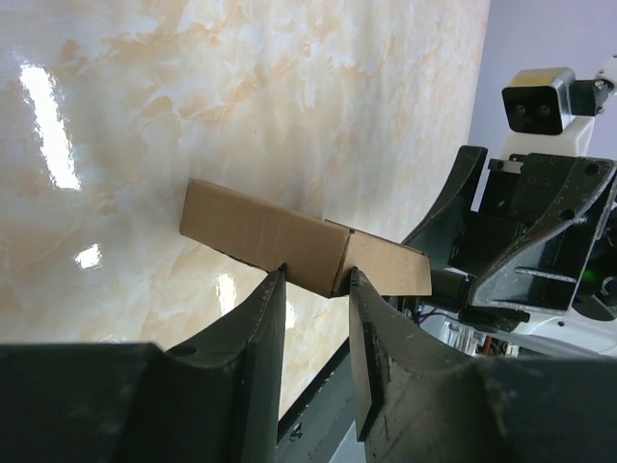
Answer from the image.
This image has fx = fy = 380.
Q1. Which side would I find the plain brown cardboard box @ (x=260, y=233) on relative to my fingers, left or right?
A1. Left

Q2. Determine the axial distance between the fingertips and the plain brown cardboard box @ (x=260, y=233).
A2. Approx. 1.4 cm

